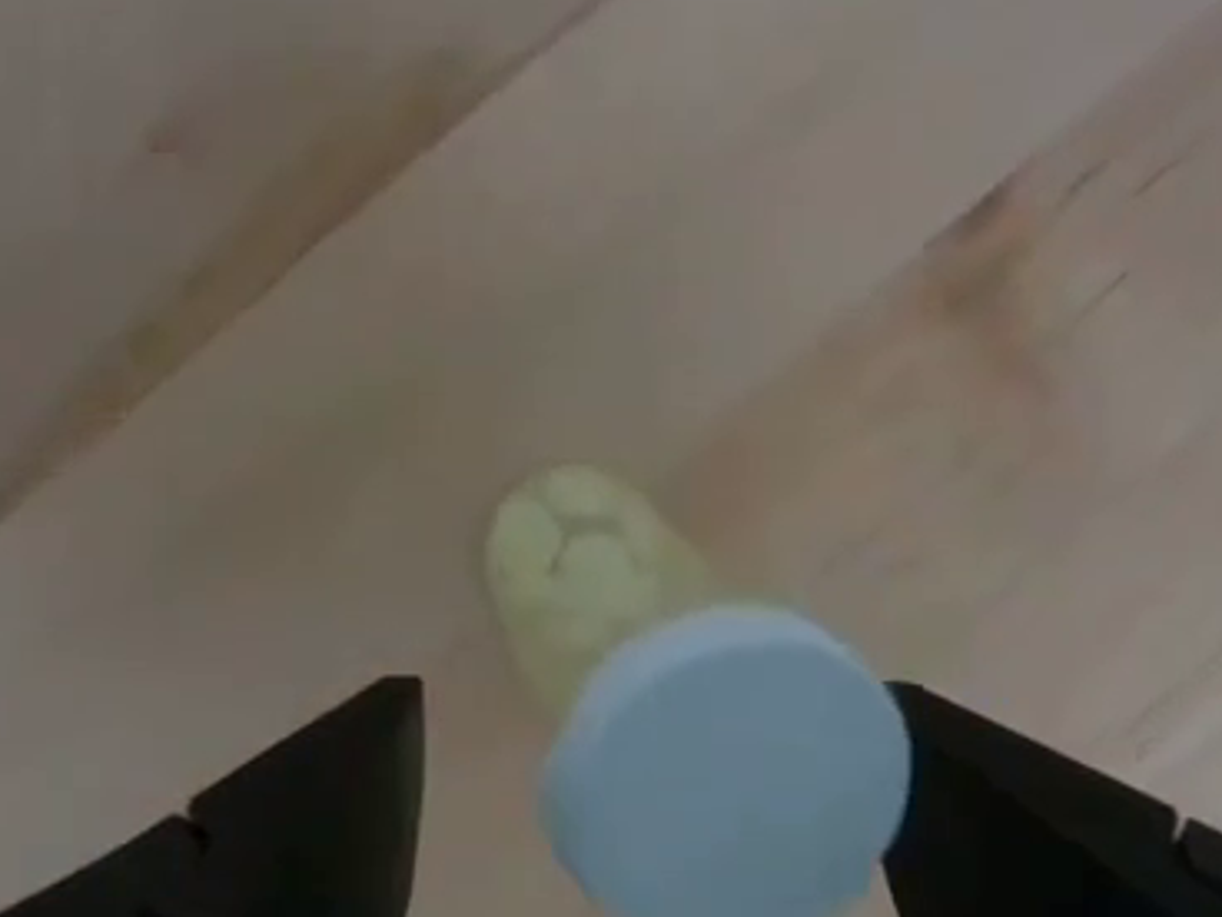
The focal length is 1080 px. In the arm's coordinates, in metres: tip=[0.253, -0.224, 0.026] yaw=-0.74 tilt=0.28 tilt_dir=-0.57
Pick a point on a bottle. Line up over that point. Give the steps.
Bottle: at (708, 755)
Going straight down, the gripper lands at: (659, 734)
Error right in the picture ≈ -0.006 m (measured parallel to the ground, though from here the point appears right of the landing spot)
Error up in the picture ≈ 0.013 m
Picture right, in the arm's axes = (cos(yaw), sin(yaw)) = (cos(-0.74), sin(-0.74)) = (0.738, -0.674)
Picture up, in the arm's axes = (-sin(yaw), cos(yaw)) = (0.674, 0.738)
Move = error right · picture right + error up · picture up = -0.006 · (0.738, -0.674) + 0.013 · (0.674, 0.738) = (0.004, 0.014) m
New position = tip + move = (0.253, -0.224) + (0.004, 0.014) = (0.257, -0.210) m
Distance to move = √(0.004² + 0.014²) = 0.015 m
Lined up before moving (within 0.02 m)? 0.015 < 0.02, so yes
